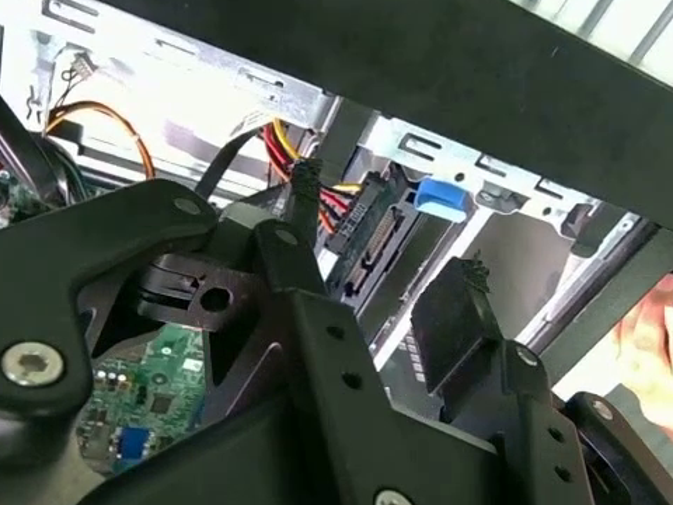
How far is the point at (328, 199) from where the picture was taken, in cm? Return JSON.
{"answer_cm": 16.6}

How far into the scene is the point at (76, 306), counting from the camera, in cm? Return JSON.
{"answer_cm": 7.4}

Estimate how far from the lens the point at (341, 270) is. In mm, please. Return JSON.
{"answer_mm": 206}

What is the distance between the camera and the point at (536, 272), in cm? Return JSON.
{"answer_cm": 24.0}

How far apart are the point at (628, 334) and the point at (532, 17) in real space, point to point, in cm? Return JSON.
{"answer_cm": 37.0}

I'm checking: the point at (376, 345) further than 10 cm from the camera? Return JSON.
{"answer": true}

